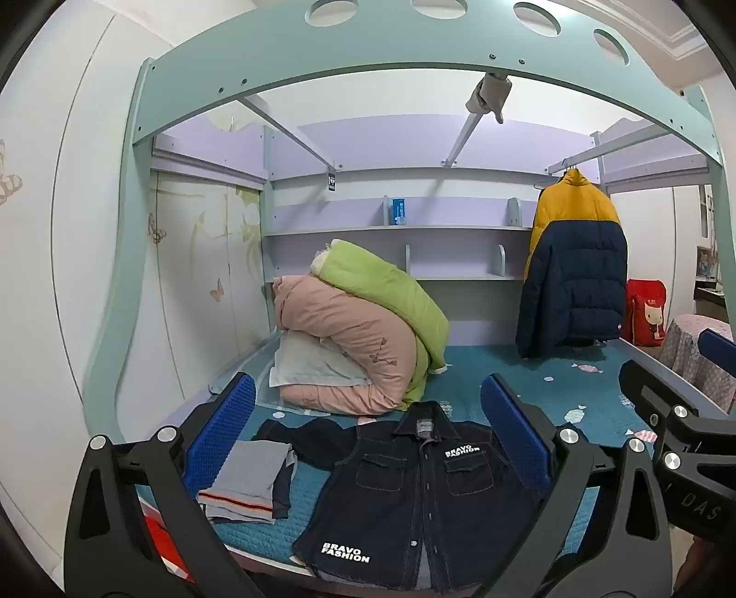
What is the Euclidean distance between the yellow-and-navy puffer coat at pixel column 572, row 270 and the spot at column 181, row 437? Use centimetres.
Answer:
~125 cm.
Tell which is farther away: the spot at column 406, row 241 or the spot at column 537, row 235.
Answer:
The spot at column 406, row 241.
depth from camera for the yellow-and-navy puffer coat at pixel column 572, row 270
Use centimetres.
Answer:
~93 cm.
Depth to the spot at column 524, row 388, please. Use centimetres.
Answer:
~93 cm.
